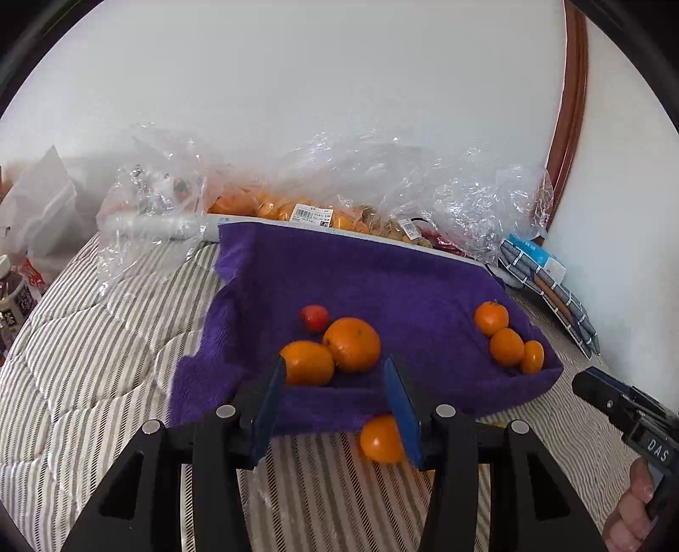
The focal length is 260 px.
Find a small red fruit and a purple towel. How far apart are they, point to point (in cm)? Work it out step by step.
Small red fruit: at (314, 315), depth ≈ 20.0 cm
Purple towel: at (420, 299), depth ≈ 28.4 cm
Offset in the image plane ≈ 11.3 cm
Depth offset = 28.4 - 20.0 = 8.4 cm
Distance = √(offset in the image plane² + depth offset²) = √(11.3² + 8.4²) = 14.1 cm
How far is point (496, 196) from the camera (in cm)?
34.4
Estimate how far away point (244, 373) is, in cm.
12.6
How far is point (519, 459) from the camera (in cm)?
4.9
